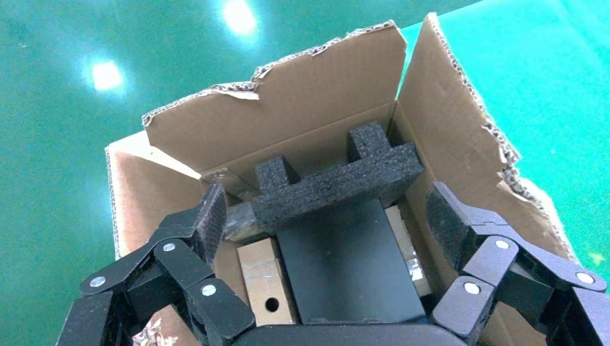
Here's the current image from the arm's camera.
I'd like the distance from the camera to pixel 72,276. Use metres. 0.453
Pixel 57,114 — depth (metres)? 0.501
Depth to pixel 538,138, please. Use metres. 0.412
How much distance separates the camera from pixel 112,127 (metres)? 0.484
